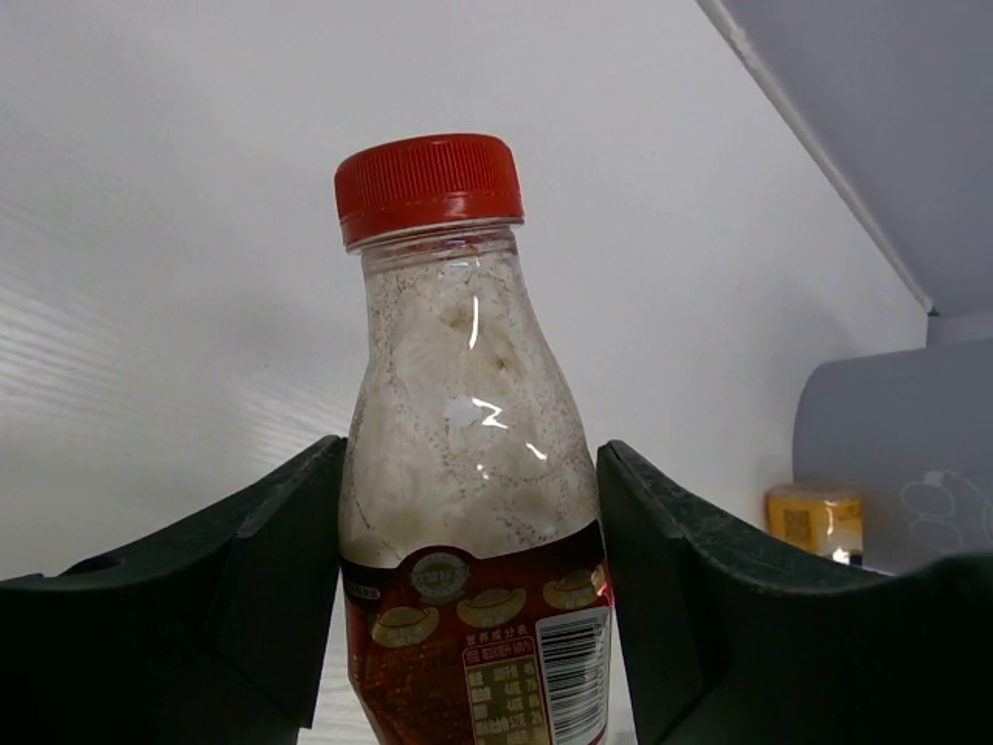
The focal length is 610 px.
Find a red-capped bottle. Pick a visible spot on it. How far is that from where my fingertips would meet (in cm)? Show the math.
Where the fingertips would meet: pixel (477, 447), depth ≈ 14.9 cm
Red-capped bottle: pixel (458, 466), depth ≈ 12.0 cm
Forward = object depth − fingertip depth = 12.0 − 14.9 = -2.9 cm
Right of the fingertips ≈ -0.3 cm
Down from the fingertips ≈ 0.1 cm
Distance = √(forward² + right² + down²) = √((-2.9)² + (-0.3)² + 0.1²) = 2.9 cm
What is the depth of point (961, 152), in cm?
59.7
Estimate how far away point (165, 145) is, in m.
0.23
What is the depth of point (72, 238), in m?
0.21
